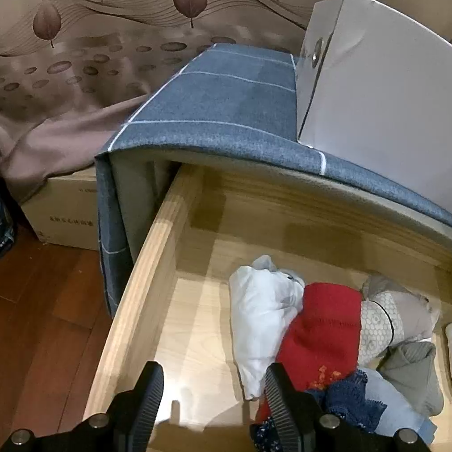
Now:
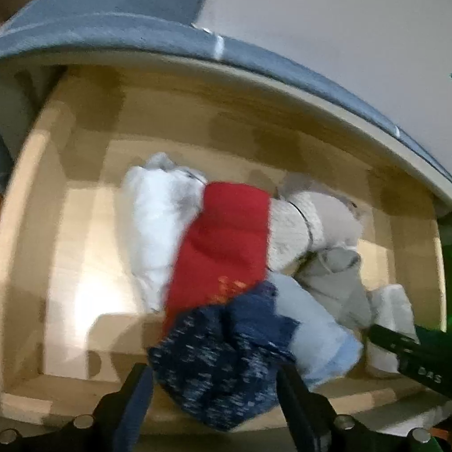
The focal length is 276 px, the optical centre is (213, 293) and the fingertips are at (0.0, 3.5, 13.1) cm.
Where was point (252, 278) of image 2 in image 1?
[346, 368]
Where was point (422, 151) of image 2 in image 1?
out of view
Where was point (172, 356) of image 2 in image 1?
[274, 429]
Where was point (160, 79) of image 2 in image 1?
[256, 184]
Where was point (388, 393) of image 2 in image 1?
out of view
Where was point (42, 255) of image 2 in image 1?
[152, 336]
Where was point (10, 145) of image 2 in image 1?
[128, 227]
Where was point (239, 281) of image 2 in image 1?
[335, 370]
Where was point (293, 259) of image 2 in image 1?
[377, 354]
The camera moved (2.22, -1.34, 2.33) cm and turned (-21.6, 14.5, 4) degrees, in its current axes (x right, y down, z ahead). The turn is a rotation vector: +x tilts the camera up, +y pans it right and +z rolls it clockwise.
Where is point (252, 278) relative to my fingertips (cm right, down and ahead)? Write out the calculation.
In image 1: (346, 368)
Lens distortion: too large to triangulate
Depth by eye ≈ 17.3 cm
Right of the camera = (x − centre x) × depth ÷ focal length = (252 − 213) × 17.3 ÷ 276 = 2.4 cm
Down from the camera = (y − centre y) × depth ÷ focal length = (278 − 293) × 17.3 ÷ 276 = -0.9 cm
From the fingertips = (right, down, depth) − fingertips = (2.4, -0.9, 17.3) − (0.0, 3.5, 13.1) = (2.4, -4.4, 4.2) cm
Between the fingers? no
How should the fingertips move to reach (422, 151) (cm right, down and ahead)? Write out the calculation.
In image 1: out of view, so can't triangulate
Depth by eye ≈ 14.3 cm
Right of the camera ≈ 15.9 cm
Down from the camera ≈ -10.8 cm
From the fingertips = (right, down, depth) − fingertips = (15.9, -10.8, 14.3) − (0.0, 3.5, 13.1) = (15.9, -14.3, 1.2) cm
Between the fingers? no
